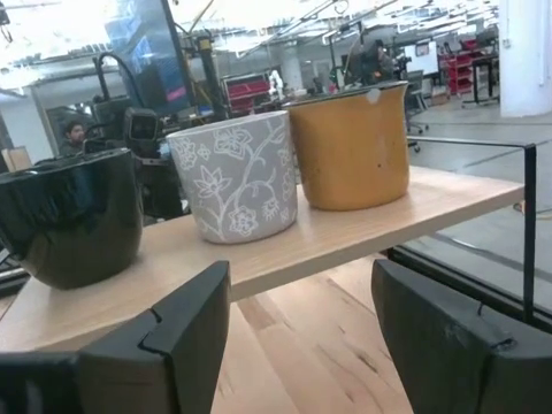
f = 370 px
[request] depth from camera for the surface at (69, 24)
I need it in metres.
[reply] About 3.591 m from the camera.
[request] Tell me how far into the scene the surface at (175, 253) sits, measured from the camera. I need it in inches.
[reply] Roughly 11.8 in.
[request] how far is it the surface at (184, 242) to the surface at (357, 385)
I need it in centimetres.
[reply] ~19.4 cm
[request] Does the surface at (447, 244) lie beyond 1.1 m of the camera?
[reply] Yes.
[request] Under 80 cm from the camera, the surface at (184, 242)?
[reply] Yes.
